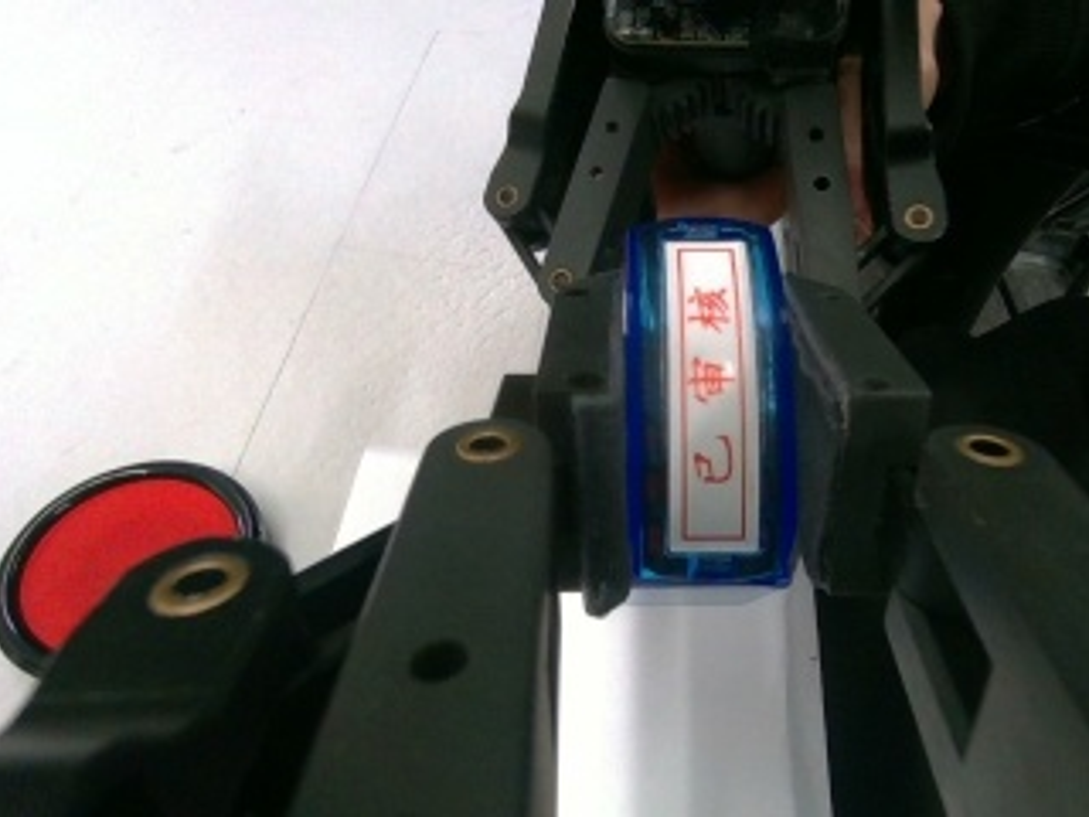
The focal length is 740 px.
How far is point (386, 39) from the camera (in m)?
0.412
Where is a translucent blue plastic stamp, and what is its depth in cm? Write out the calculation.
Position in the image: (709, 342)
Edge pixels: (711, 219), (711, 583)
Span in pixels = 583 - 219 = 364 px
Real span ≈ 5.5 cm
Distance = focal length · real span / span in pixels = 740 · 5.5 / 364 = 11.2 cm
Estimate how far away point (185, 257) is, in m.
0.297
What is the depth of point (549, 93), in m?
0.148
